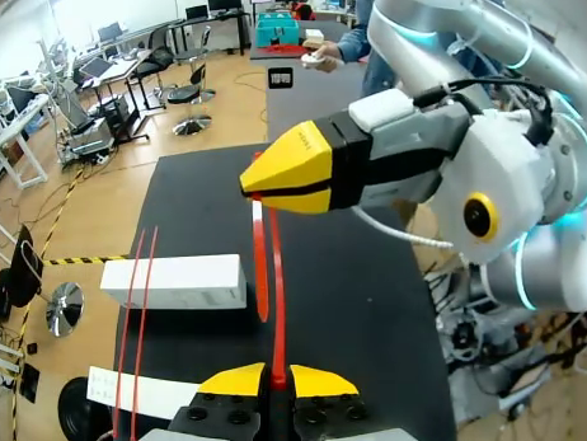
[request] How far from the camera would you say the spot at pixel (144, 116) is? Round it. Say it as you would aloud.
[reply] Two hundred forty-nine centimetres.
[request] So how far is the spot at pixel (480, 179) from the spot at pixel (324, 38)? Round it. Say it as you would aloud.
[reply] Two hundred twenty-two centimetres.
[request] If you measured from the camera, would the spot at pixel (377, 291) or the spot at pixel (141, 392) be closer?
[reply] The spot at pixel (141, 392).
